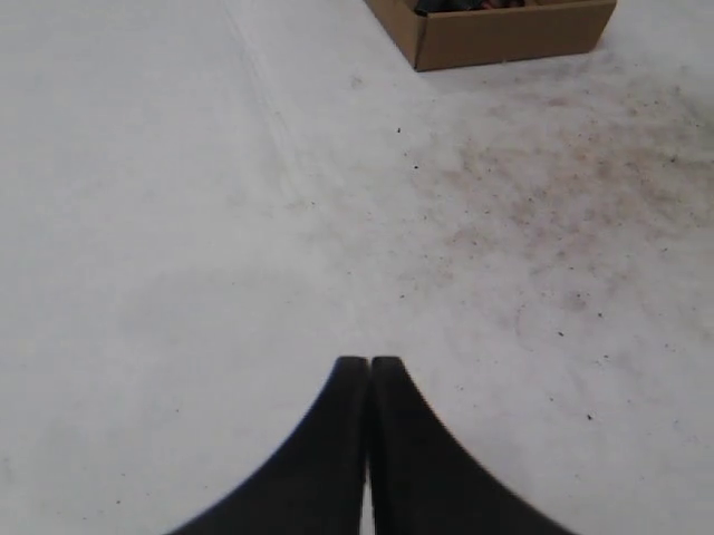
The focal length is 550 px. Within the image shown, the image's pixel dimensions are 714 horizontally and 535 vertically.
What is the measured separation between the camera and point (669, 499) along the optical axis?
0.200m

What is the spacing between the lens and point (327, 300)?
0.246m

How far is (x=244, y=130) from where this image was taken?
323mm

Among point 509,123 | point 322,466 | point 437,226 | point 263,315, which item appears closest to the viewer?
point 322,466

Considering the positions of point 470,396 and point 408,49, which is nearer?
point 470,396

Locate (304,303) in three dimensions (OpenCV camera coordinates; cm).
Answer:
(-2.4, 2.7, 24.4)

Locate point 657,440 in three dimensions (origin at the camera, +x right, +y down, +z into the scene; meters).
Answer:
(0.116, 0.076, 0.215)

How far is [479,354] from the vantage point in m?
0.234

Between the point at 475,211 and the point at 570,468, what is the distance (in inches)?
5.31

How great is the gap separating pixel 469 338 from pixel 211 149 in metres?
0.175

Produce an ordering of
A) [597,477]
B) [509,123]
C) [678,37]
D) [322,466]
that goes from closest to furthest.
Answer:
[322,466], [597,477], [509,123], [678,37]

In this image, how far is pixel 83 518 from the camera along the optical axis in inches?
7.07

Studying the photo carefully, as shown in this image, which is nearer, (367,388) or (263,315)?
(367,388)

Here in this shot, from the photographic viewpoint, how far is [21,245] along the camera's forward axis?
0.251m

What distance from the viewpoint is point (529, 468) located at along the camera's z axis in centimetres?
20.4

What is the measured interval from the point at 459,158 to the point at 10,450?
0.253m

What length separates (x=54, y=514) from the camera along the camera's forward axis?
18.0 cm

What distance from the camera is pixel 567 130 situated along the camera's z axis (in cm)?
35.2

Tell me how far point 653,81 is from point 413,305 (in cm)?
28.3

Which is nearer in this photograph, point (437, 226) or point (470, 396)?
point (470, 396)

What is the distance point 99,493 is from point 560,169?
10.93 inches

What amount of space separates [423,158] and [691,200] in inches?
6.01

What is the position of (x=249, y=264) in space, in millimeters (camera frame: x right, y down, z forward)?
(-51, 10, 256)
